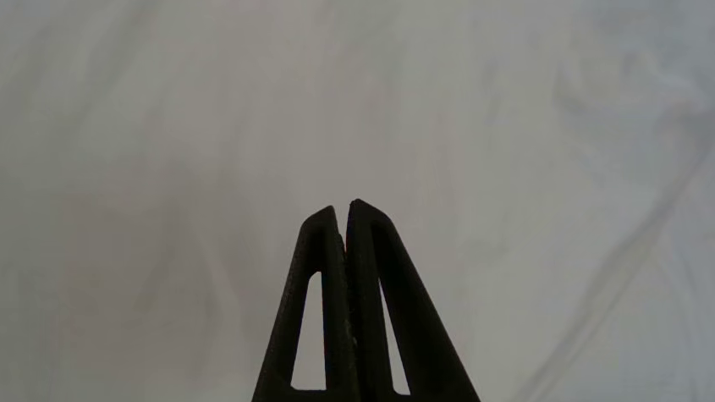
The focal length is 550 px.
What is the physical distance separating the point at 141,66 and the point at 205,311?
10.0cm

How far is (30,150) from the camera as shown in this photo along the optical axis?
7.56 inches

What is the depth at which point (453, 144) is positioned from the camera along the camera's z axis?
268mm

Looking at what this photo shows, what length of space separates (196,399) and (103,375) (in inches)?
1.61

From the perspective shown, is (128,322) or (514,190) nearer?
(128,322)

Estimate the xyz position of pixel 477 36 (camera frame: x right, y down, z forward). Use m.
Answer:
(0.056, -0.078, 0.280)

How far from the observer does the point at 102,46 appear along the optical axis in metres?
0.202

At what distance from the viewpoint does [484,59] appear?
281 mm

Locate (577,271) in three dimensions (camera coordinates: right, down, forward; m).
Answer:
(0.119, 0.039, 0.314)

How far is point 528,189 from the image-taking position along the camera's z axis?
29.4cm

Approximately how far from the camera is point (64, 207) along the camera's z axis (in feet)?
0.645

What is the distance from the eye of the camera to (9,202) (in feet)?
0.614

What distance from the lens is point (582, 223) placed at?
0.318m

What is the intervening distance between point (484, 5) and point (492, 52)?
0.075 feet

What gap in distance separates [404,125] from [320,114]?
41mm

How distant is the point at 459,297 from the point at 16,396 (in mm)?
193

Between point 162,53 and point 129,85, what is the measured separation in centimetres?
1.8

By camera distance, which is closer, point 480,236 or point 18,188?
point 18,188

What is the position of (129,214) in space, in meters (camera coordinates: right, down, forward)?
(-0.088, 0.005, 0.203)

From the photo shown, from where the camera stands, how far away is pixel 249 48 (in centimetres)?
22.6
